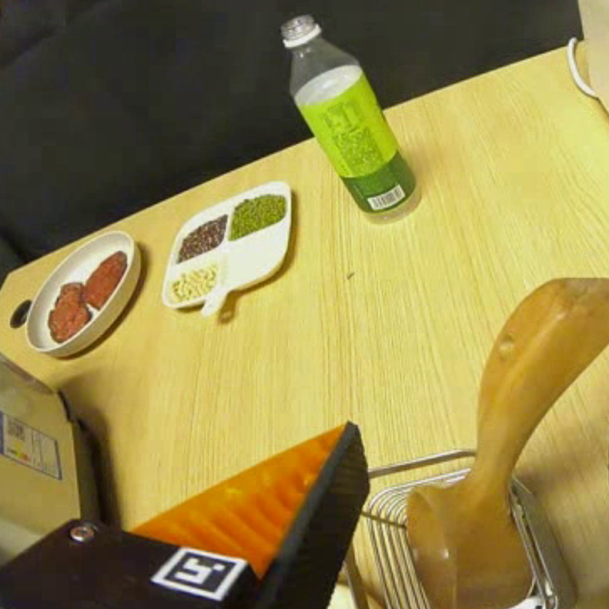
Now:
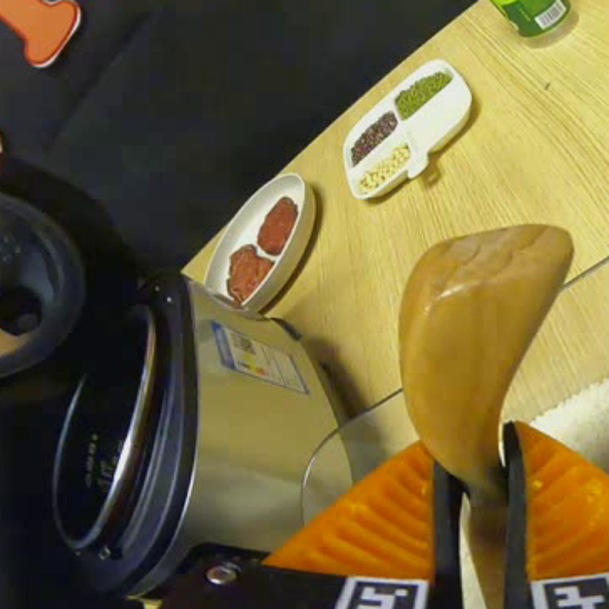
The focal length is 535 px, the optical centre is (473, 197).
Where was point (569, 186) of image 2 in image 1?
[314, 396]
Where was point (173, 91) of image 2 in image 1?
[56, 111]
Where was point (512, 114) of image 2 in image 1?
[310, 289]
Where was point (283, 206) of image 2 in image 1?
[116, 261]
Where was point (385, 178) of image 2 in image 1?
[192, 293]
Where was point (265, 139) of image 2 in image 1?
[126, 180]
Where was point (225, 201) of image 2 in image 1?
[79, 220]
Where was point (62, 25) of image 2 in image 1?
out of view
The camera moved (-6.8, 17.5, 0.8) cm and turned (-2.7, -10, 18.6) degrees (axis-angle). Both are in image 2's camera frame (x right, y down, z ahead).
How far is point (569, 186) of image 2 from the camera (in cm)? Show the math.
In image 1: (314, 396)
Lens distortion: too large to triangulate
Estimated depth: about 36.1 cm
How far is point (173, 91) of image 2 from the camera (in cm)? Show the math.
In image 1: (56, 111)
Lens distortion: too large to triangulate
Estimated depth: about 63.4 cm
